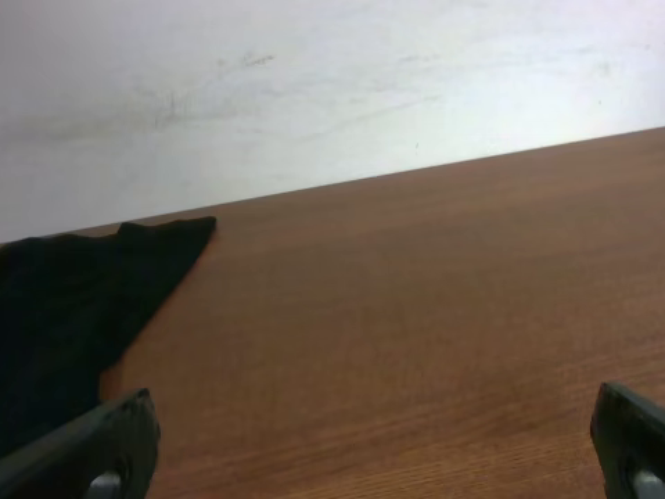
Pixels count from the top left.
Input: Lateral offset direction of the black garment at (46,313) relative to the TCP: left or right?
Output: left
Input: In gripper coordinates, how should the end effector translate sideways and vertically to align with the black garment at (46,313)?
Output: left 307 millimeters, then down 162 millimeters
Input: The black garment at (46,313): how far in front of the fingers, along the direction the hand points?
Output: 273 millimeters
